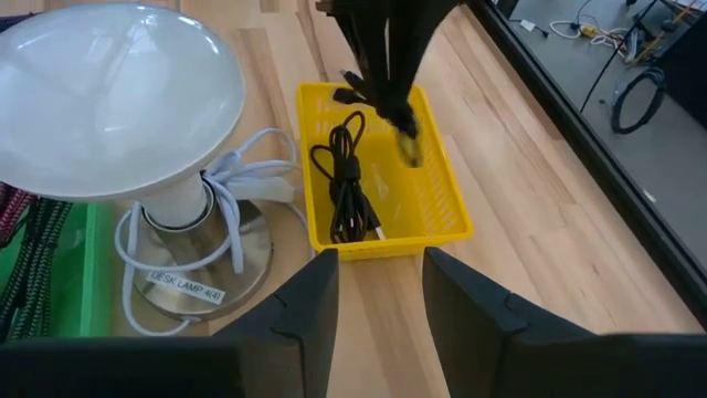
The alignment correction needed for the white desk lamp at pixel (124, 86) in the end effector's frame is 8.7 cm to the left and 5.0 cm up.
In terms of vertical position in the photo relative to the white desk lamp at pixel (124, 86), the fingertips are further down.
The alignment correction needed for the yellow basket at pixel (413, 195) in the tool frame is 4.6 cm to the right and 5.2 cm down.
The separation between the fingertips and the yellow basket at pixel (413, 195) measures 21.6 cm.
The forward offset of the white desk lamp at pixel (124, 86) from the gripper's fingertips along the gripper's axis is 3.1 cm.
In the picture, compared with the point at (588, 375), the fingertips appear higher.
